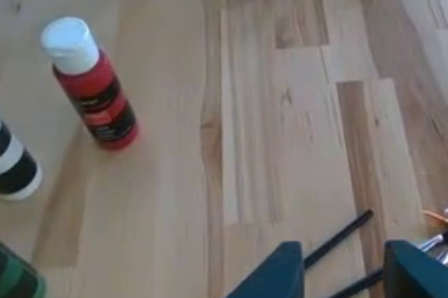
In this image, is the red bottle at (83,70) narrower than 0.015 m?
Nope

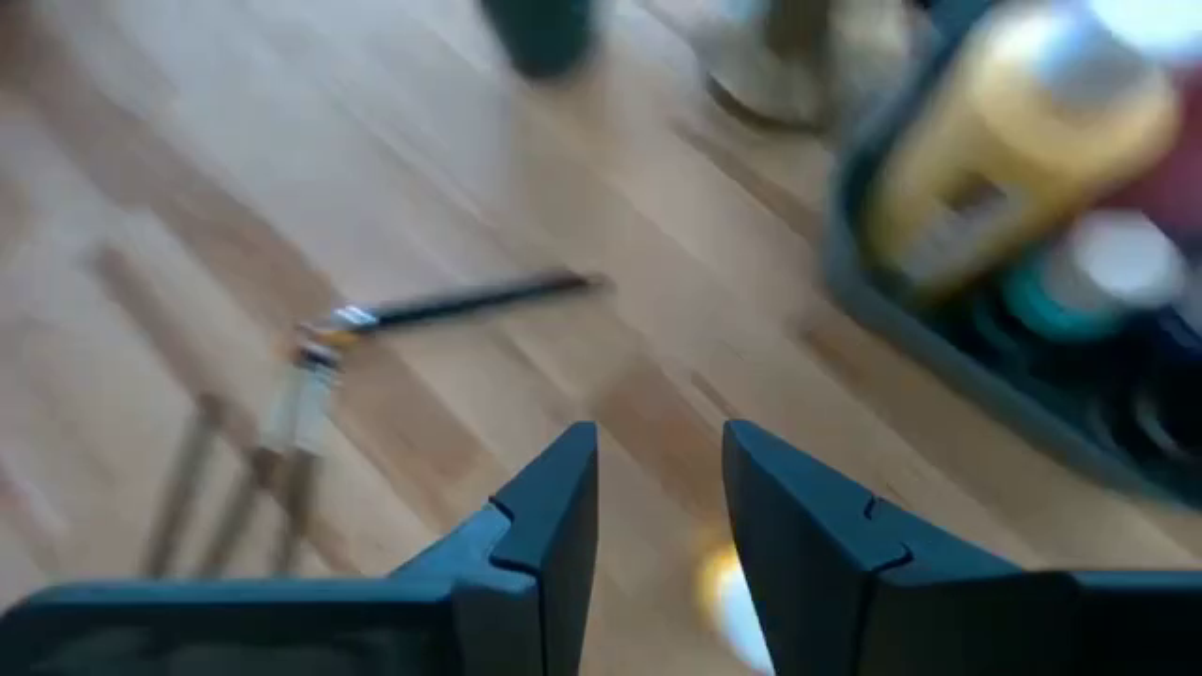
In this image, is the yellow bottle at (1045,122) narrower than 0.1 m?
Yep

